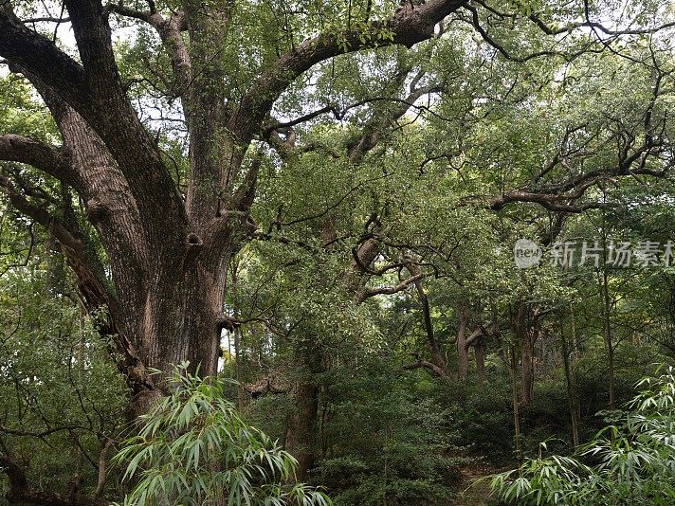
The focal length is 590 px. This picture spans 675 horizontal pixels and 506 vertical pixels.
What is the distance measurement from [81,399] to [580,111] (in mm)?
6769

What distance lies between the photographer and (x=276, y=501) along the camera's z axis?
90.6 inches

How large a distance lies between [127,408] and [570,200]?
6.49 metres

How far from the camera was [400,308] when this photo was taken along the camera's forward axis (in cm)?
1317

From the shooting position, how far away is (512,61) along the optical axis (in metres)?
6.69

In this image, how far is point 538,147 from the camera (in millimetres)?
8331

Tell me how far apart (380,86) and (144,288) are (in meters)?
3.95

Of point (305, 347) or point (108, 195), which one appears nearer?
point (108, 195)

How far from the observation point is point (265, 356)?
32.5 feet

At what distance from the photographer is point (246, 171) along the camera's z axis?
6.11 m

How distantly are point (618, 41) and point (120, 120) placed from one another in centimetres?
551

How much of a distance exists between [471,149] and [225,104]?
12.8ft

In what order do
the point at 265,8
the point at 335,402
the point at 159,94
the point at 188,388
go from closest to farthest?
the point at 188,388 < the point at 265,8 < the point at 159,94 < the point at 335,402

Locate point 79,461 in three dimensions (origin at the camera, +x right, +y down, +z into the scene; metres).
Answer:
(-2.86, 2.31, 6.56)

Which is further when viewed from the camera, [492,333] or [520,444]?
[492,333]

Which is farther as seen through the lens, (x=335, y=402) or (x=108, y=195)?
(x=335, y=402)

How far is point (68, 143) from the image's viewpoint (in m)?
5.60

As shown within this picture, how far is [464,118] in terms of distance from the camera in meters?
7.27

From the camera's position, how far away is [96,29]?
12.7 feet

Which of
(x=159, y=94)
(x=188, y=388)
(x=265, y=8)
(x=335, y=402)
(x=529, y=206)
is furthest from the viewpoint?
(x=529, y=206)

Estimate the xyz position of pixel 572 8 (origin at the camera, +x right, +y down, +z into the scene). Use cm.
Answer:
(231, -242, 578)

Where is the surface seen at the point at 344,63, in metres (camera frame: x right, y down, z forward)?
(0.09, -2.38, 7.41)

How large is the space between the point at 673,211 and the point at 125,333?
589 centimetres
